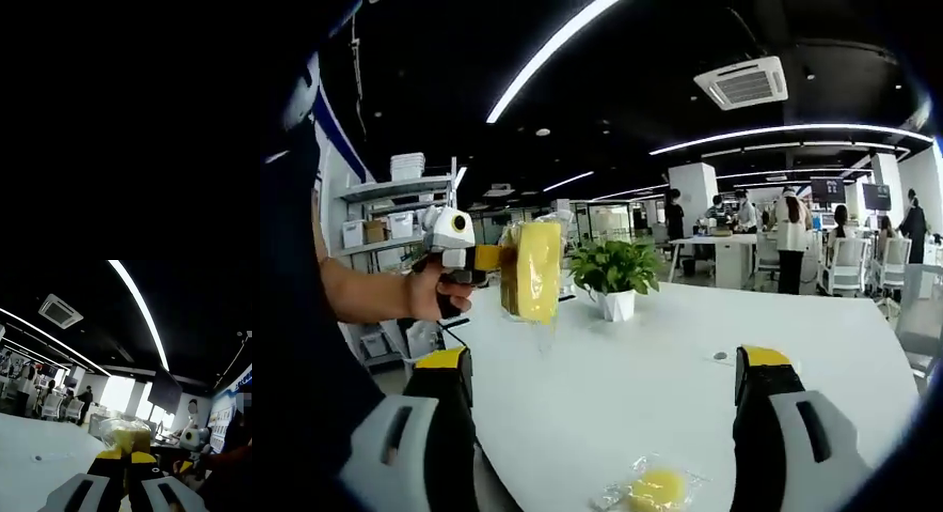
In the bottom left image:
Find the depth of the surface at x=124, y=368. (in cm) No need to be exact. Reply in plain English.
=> From the viewpoint of this photo, the surface at x=124, y=368 is 426 cm away.
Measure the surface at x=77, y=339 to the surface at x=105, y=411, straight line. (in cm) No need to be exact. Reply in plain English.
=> Between the surface at x=77, y=339 and the surface at x=105, y=411, the distance is 274 cm.
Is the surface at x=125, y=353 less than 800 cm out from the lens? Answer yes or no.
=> Yes.
